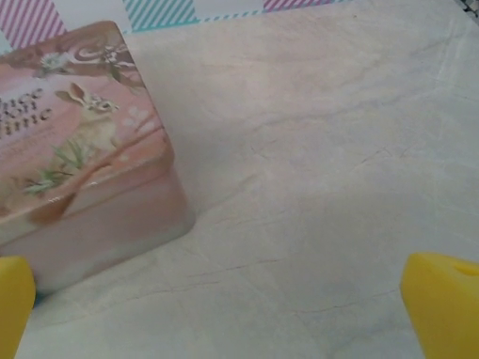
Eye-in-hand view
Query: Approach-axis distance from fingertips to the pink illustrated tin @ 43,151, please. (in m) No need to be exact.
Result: 0.12 m
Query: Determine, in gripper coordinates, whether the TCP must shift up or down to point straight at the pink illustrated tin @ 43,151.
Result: down
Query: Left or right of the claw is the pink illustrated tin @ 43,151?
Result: left
